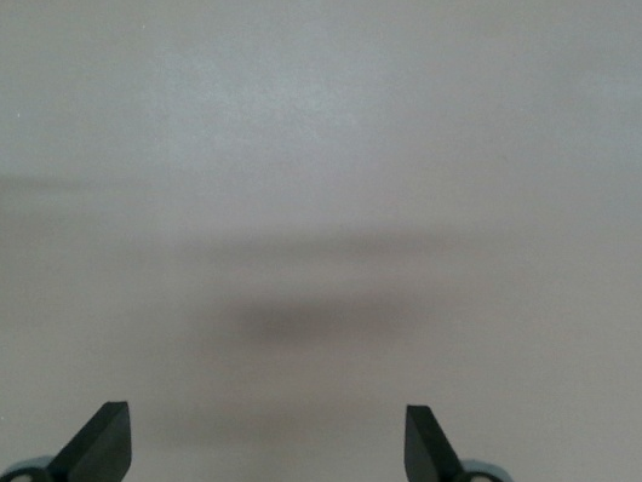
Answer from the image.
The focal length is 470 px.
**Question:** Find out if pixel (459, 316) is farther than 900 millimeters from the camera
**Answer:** no

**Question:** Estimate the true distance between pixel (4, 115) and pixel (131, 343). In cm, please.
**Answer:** about 28.5 centimeters

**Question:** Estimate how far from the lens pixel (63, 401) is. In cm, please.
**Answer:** about 54.4 centimeters

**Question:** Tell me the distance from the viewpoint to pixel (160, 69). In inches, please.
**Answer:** about 19.4 inches

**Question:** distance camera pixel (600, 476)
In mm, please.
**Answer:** about 604 millimeters

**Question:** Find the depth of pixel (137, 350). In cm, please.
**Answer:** about 53.9 centimeters

